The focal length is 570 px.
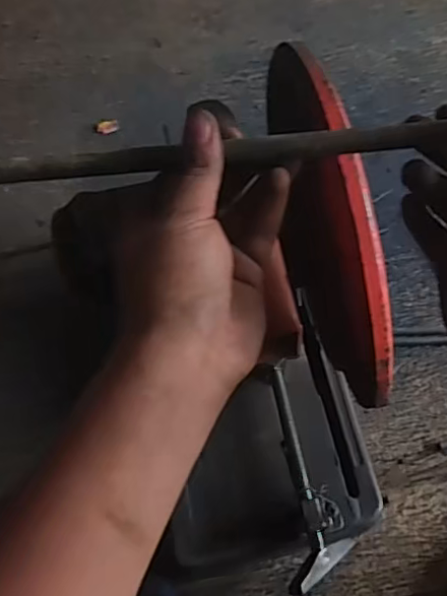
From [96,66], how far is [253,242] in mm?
969

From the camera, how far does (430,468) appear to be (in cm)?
73.9

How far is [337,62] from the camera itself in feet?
3.660

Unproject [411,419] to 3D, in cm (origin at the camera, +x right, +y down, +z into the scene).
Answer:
(26.4, 17.2, 77.1)

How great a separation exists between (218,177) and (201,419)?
0.113 metres

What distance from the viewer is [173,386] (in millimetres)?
236

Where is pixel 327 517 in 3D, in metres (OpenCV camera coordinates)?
(0.119, 0.249, 0.631)

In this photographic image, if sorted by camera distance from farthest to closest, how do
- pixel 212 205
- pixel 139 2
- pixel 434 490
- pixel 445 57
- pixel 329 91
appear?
pixel 139 2
pixel 445 57
pixel 434 490
pixel 329 91
pixel 212 205

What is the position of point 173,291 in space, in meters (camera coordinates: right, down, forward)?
(-0.020, -0.002, 0.238)

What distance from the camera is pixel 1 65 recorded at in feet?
3.762

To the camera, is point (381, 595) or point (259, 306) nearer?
point (259, 306)

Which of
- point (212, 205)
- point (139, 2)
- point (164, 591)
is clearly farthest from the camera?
point (139, 2)

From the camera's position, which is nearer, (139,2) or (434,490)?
(434,490)

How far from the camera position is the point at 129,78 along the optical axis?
111.2 cm

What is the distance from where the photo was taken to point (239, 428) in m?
0.712

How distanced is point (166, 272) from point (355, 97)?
944mm

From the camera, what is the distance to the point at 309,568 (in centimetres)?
59.0

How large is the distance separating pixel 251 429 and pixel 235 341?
0.486m

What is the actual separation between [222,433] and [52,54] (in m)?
0.835

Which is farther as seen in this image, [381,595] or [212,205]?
[381,595]

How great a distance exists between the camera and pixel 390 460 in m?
0.750

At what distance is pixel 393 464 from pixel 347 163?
19.46 inches

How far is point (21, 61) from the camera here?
1.143 metres
